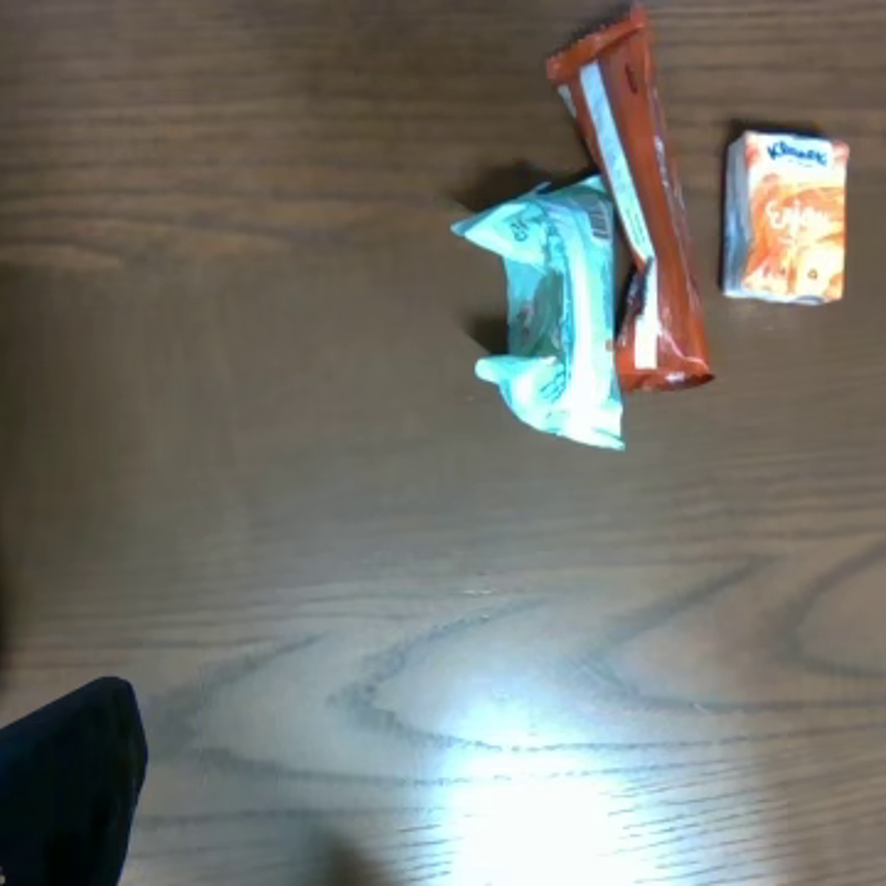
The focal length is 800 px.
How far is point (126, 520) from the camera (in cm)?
36.5
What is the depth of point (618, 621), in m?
0.386
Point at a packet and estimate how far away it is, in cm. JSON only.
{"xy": [547, 235], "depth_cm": 33.7}
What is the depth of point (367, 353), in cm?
37.5
